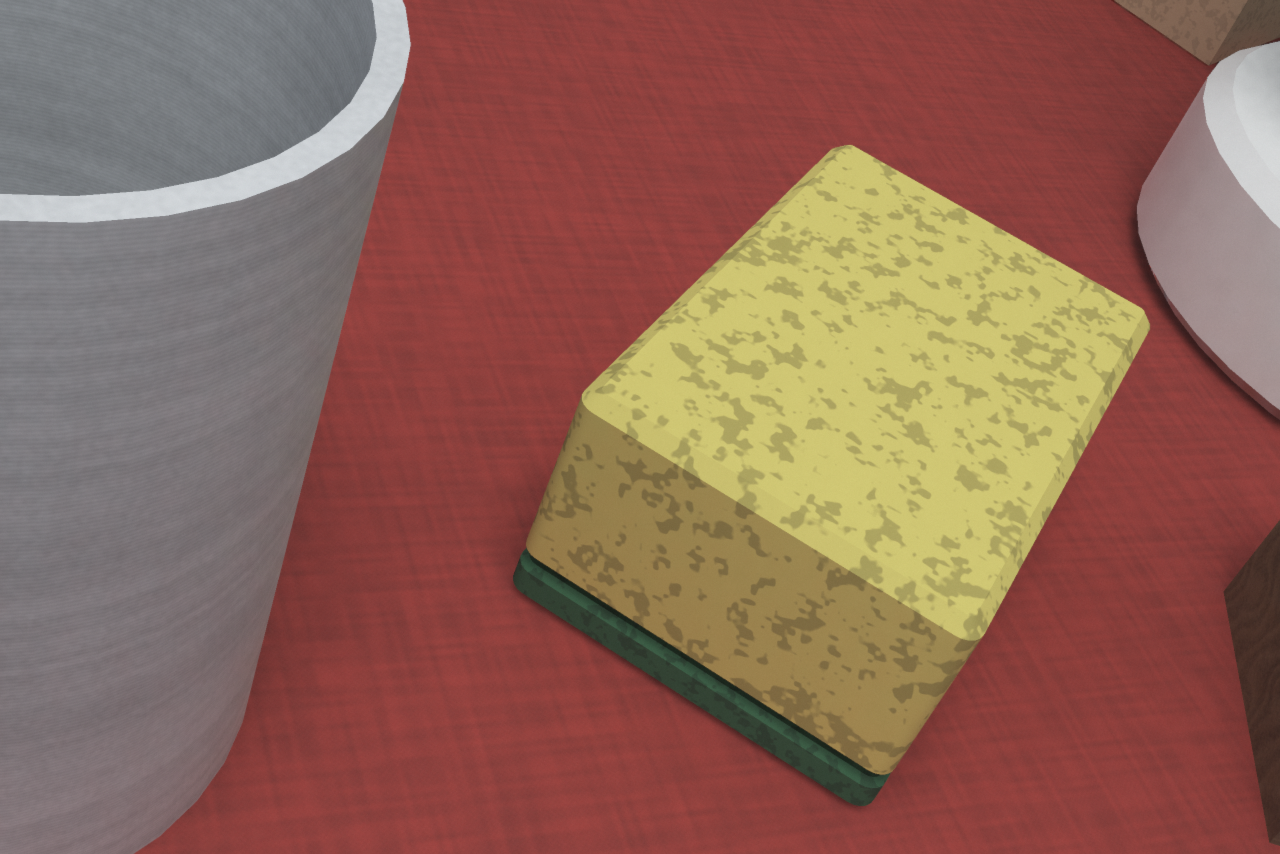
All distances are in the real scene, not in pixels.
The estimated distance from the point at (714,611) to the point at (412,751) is 4.1 cm.
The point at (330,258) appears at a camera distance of 15.0 cm.
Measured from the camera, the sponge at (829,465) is 21.7 cm away.
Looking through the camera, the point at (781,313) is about 23.7 cm away.
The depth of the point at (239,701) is 19.6 cm.
